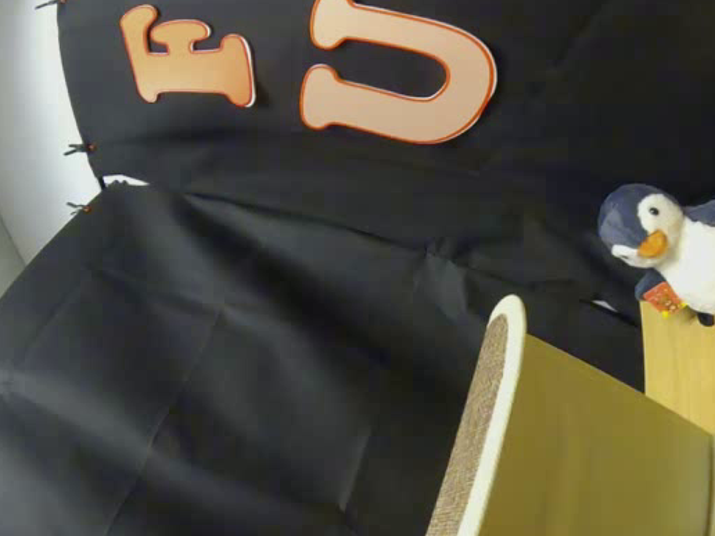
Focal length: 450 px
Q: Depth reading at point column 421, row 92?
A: around 65.7 centimeters
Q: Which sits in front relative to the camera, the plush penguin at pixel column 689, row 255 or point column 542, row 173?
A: the plush penguin at pixel column 689, row 255
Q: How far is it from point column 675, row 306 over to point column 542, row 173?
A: around 35.4 centimeters
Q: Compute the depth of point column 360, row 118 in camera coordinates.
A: around 74.3 centimeters
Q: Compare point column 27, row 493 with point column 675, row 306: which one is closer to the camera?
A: point column 675, row 306
